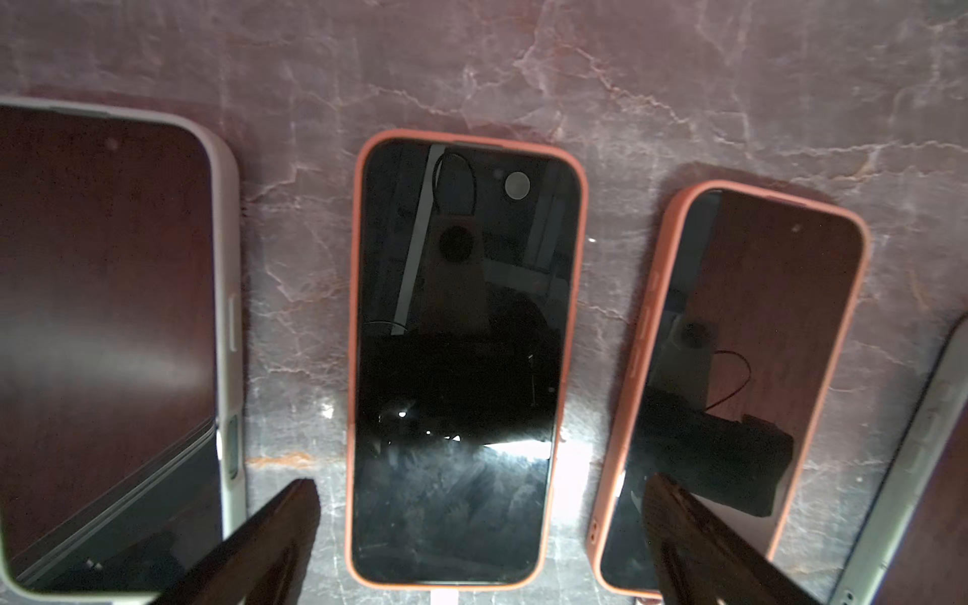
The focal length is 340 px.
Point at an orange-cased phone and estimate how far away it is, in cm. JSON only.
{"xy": [418, 135], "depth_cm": 10.8}
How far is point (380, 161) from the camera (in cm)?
10.9
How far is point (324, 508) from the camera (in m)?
0.129
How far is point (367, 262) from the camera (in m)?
0.113
